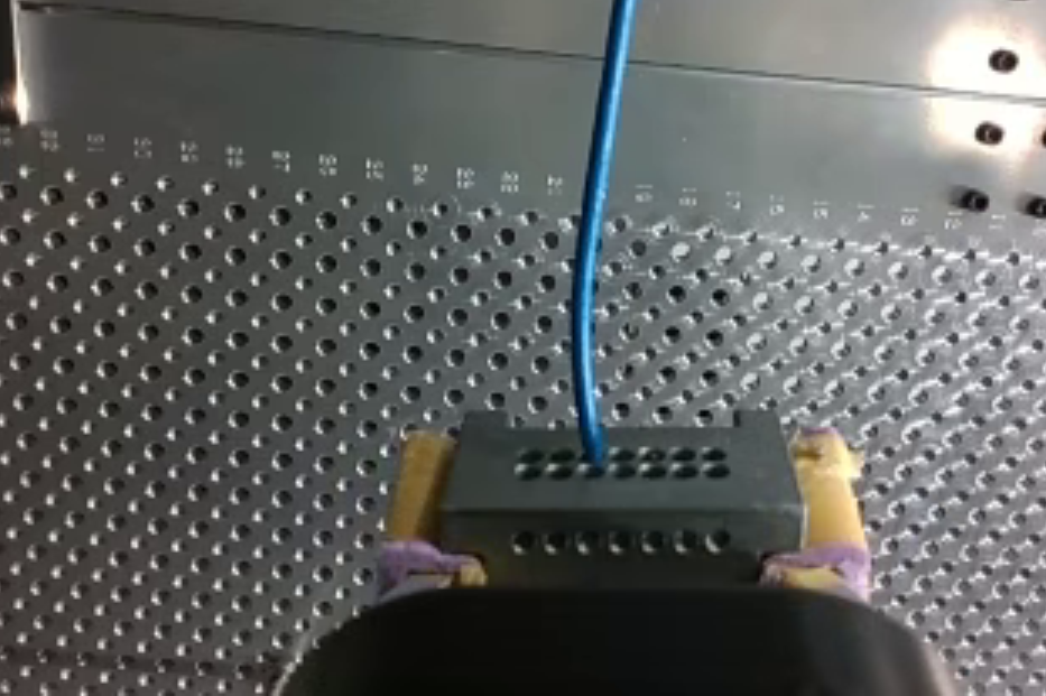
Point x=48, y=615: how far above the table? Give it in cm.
0.0 cm
